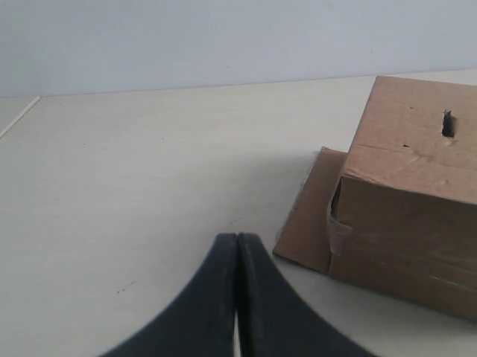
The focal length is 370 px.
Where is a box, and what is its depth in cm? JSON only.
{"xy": [406, 201], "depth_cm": 25.2}
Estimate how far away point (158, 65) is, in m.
0.648
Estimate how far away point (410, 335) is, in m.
0.276
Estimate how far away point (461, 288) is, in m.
0.273
